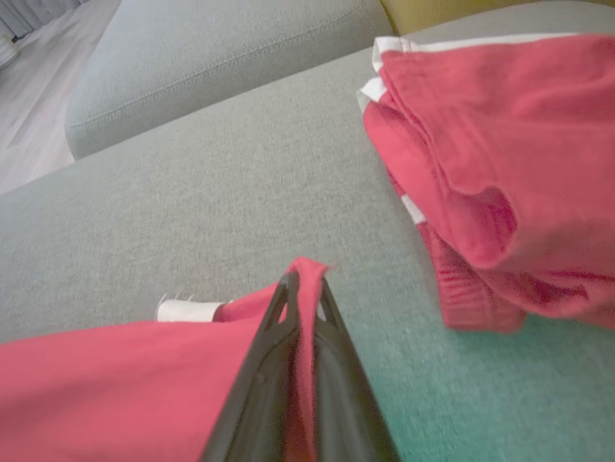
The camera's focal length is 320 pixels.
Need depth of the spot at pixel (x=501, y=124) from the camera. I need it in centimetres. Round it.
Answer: That's 14 cm.
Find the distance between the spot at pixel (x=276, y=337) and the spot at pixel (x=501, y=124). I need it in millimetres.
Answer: Looks like 131 mm.
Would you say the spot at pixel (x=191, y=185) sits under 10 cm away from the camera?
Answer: no
